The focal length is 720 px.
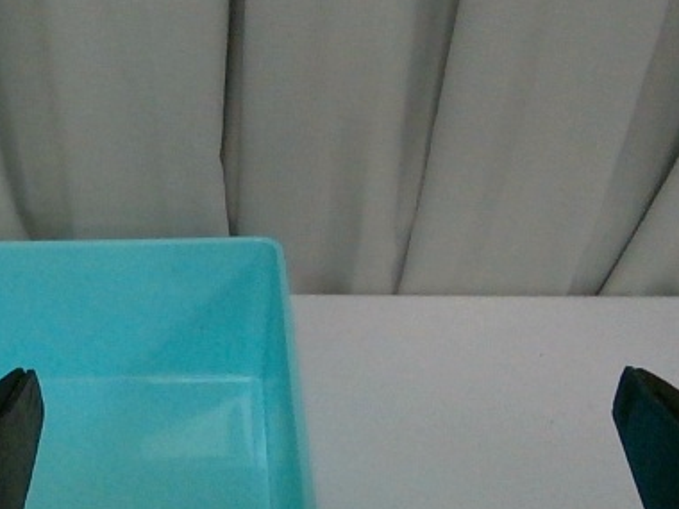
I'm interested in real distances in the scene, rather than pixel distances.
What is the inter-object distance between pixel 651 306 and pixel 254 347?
312 mm

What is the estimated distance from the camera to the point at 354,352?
0.494 meters

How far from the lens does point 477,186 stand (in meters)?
0.491

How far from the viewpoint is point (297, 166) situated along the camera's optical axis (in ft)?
1.553

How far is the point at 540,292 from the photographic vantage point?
0.564 metres

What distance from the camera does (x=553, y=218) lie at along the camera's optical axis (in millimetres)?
516

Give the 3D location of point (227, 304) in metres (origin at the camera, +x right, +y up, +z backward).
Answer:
(-0.067, -0.030, -0.424)

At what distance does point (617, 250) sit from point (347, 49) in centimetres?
26.5

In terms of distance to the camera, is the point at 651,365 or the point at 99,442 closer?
the point at 99,442

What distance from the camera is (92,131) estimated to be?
427 millimetres

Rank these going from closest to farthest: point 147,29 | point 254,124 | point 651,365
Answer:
point 147,29 → point 254,124 → point 651,365

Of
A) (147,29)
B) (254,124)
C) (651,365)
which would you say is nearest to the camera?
(147,29)

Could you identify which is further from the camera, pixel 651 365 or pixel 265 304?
pixel 651 365

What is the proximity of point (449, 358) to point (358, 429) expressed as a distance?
0.095 m

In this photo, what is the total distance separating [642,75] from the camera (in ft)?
1.479

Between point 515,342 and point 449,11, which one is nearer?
point 449,11

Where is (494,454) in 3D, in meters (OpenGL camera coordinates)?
(0.088, -0.116, -0.432)

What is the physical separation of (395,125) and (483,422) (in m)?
0.192

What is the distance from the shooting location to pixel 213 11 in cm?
39.0

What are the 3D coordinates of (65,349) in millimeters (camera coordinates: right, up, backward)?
(-168, -58, -424)

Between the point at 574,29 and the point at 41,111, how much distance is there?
1.070ft

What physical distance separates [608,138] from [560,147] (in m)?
0.030

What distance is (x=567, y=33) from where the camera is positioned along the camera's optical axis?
42.5 cm
